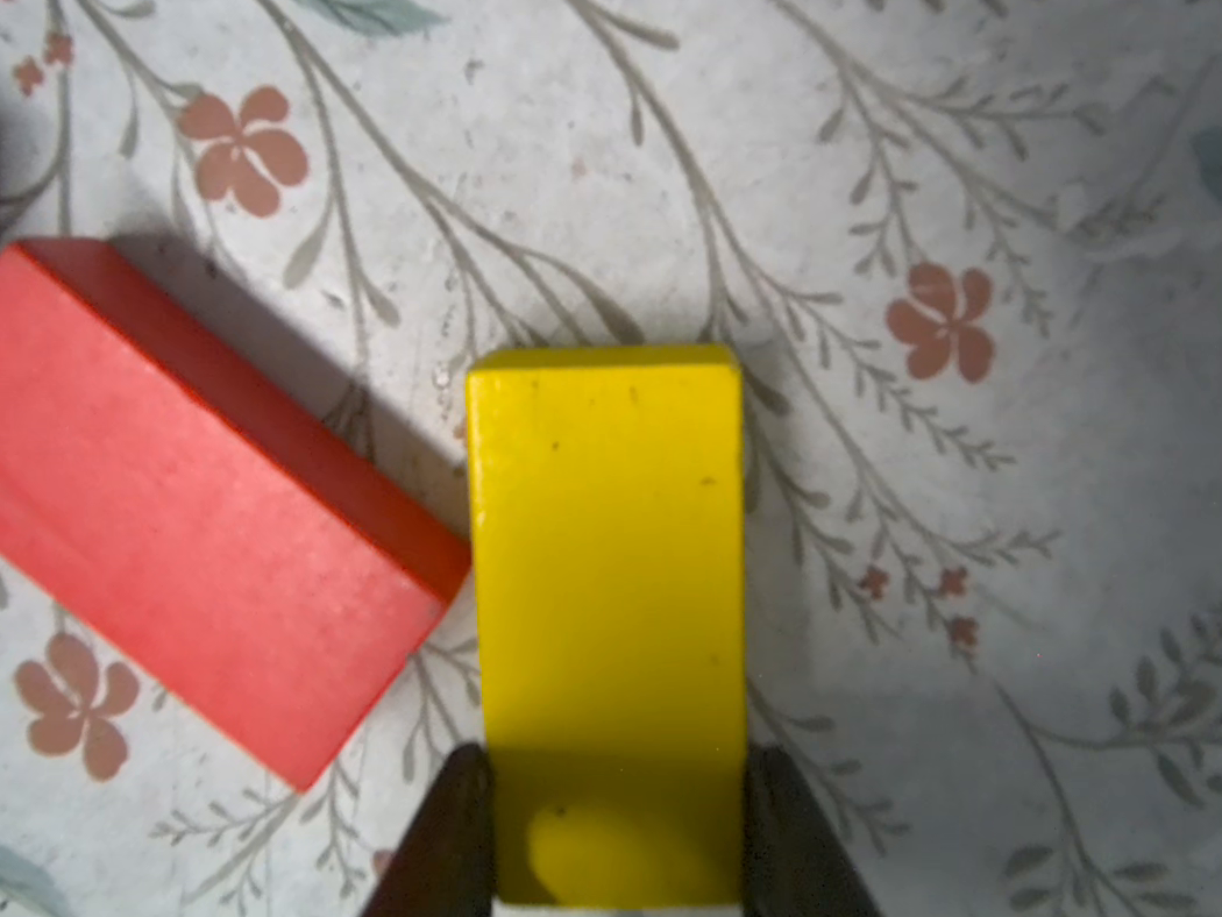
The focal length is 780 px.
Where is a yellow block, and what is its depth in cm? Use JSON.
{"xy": [603, 434], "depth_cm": 8.4}
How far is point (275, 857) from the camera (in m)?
0.108
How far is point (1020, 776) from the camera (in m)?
0.104
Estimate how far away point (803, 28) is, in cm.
9.2
